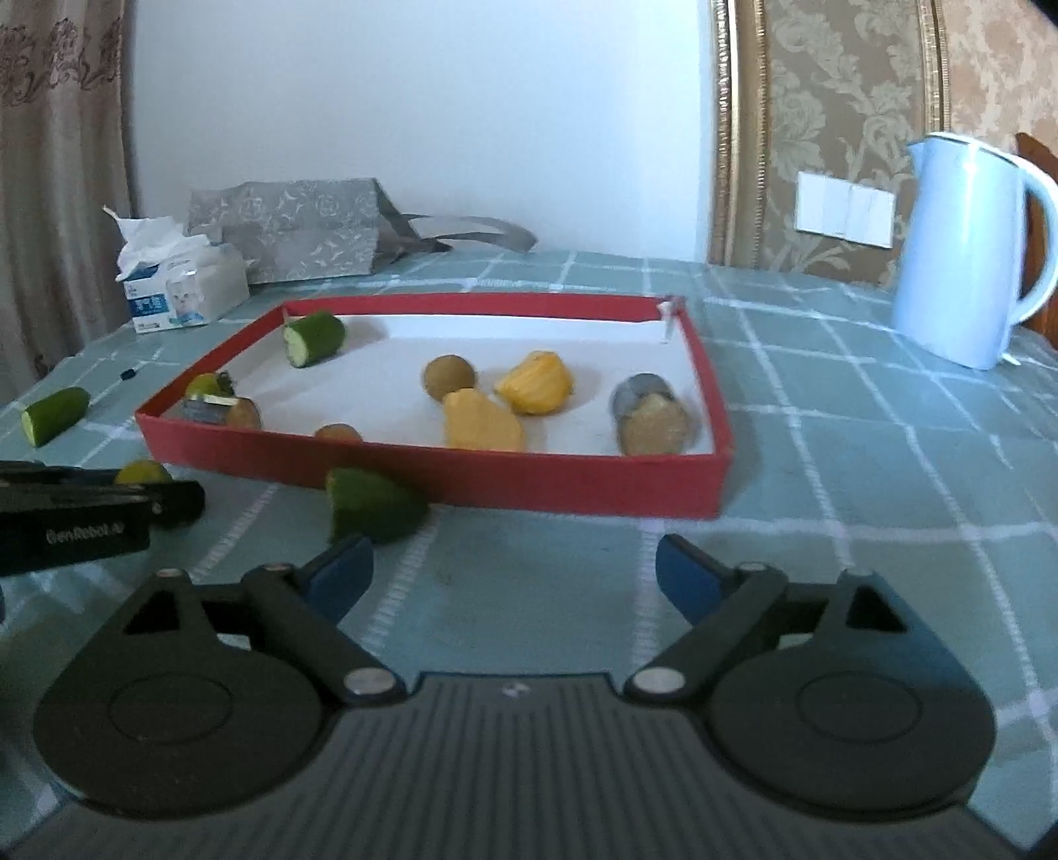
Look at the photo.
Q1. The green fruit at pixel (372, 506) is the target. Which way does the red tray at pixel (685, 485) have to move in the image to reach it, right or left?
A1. left

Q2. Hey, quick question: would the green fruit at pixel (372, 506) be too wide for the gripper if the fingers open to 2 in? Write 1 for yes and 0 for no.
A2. 0

